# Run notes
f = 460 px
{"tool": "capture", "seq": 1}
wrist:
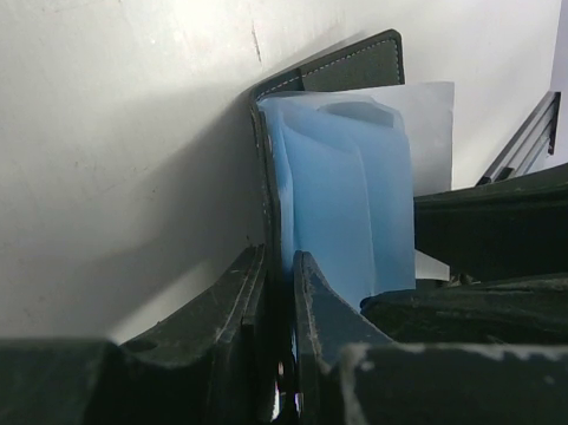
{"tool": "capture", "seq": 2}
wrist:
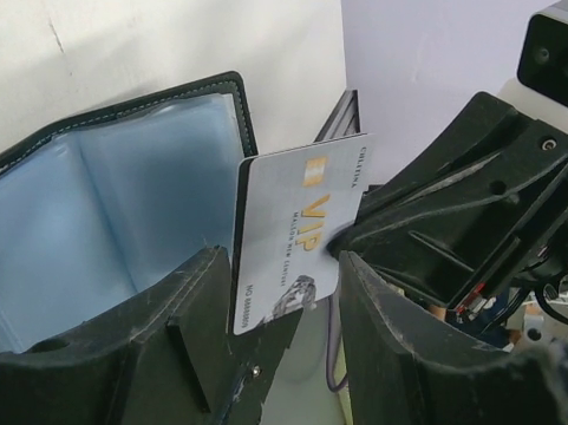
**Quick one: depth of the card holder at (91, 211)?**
Roughly 0.192 m

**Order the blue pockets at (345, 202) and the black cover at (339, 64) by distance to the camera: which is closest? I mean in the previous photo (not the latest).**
The blue pockets

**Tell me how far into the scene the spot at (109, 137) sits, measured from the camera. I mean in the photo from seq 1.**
Roughly 0.130 m

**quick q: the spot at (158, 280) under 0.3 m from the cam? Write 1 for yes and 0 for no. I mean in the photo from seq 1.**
1

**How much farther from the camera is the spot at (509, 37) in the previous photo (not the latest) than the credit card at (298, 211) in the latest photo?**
0.226 m

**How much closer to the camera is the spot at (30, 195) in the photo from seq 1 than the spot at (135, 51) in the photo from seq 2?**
0.108 m

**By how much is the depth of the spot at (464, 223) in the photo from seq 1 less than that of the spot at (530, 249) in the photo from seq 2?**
0.046 m

